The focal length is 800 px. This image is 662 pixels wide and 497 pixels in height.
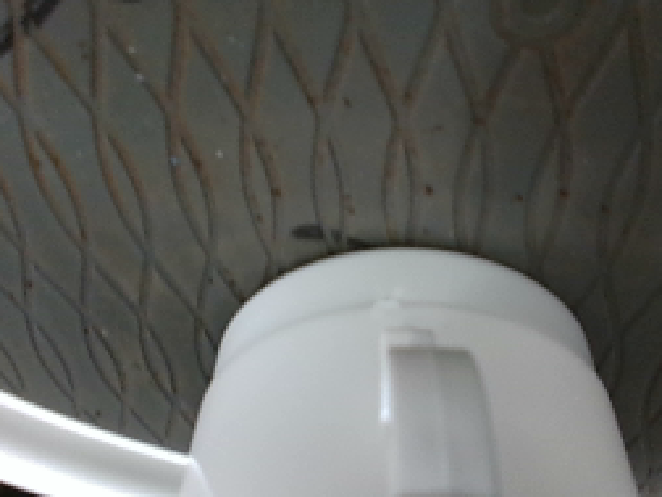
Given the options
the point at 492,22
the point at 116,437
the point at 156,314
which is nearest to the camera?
the point at 492,22

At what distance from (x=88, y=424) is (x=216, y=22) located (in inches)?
4.05

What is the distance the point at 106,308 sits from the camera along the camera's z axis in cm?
13.8

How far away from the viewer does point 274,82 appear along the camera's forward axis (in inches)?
3.91

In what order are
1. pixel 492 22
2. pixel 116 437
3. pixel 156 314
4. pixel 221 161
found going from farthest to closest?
1. pixel 116 437
2. pixel 156 314
3. pixel 221 161
4. pixel 492 22

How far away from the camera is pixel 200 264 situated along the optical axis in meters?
0.127

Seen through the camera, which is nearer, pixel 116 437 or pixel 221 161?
pixel 221 161

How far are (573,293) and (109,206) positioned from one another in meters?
0.071

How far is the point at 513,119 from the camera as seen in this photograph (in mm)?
100

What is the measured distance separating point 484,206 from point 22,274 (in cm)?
7.6

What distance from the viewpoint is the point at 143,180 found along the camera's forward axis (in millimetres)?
114

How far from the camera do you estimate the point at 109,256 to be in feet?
0.419

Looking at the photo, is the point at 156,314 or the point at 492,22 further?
the point at 156,314

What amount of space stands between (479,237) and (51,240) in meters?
0.066

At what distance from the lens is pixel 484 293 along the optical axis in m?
0.118

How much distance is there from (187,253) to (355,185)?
0.101ft

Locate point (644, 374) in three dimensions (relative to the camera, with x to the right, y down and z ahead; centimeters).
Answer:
(5.3, 2.1, 13.5)

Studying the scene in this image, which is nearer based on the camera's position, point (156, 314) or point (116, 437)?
point (156, 314)

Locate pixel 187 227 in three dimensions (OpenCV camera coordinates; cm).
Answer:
(-2.1, -0.3, 12.1)

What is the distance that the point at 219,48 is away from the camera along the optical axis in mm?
97

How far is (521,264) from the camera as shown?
119 mm

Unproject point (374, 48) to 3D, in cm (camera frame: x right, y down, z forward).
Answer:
(0.5, -2.3, 9.4)

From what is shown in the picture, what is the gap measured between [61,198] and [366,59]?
52mm
